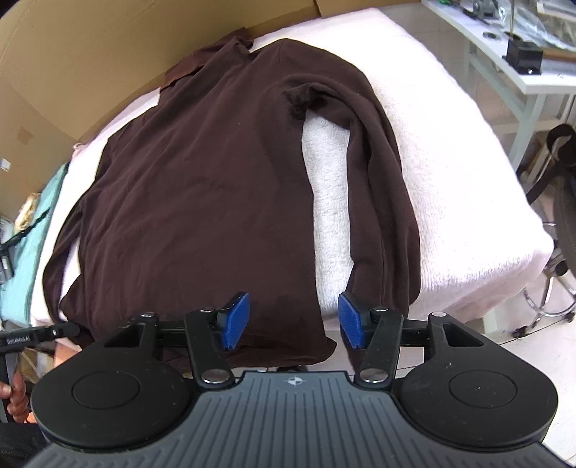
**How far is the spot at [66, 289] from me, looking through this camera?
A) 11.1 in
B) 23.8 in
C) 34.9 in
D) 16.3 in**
A

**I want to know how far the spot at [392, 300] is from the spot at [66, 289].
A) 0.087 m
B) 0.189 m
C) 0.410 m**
C

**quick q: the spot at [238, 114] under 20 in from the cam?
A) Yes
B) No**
A

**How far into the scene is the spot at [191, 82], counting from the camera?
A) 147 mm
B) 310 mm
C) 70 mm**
B

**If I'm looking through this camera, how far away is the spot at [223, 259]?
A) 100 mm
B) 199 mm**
B

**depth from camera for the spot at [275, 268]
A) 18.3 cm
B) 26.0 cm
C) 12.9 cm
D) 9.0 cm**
A

